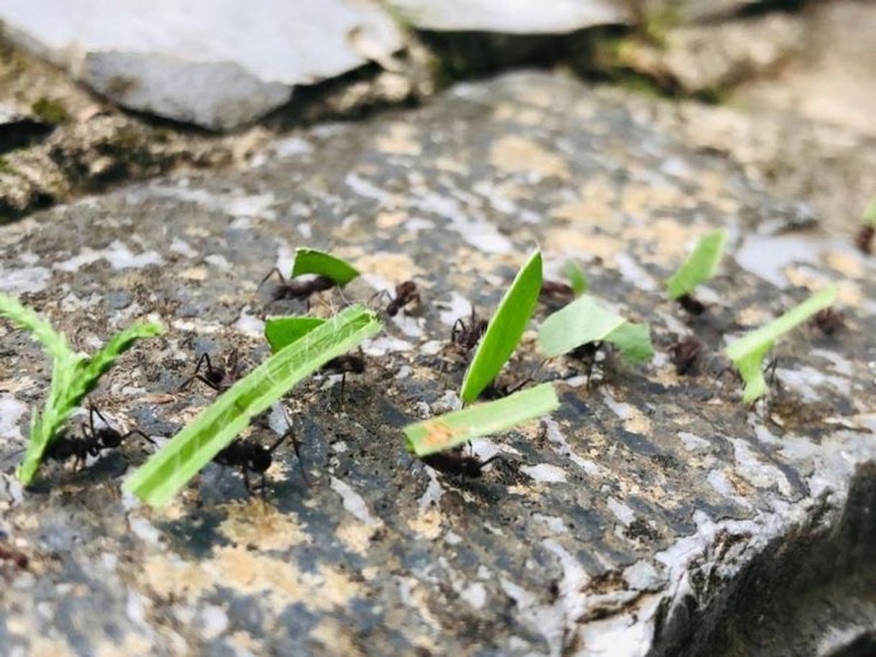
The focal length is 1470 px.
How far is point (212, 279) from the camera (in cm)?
13.2
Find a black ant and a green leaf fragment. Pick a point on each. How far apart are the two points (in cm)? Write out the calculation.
Black ant: pixel (89, 440), depth ≈ 10.5 cm
Green leaf fragment: pixel (246, 405), depth ≈ 10.6 cm
Offset across the image ≈ 1.1 cm
Depth offset = 10.6 − 10.5 = 0.1 cm
Distance = √(offset across the image² + depth offset²) = √(1.1² + 0.1²) = 1.1 cm
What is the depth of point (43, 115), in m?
0.144
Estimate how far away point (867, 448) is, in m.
0.125
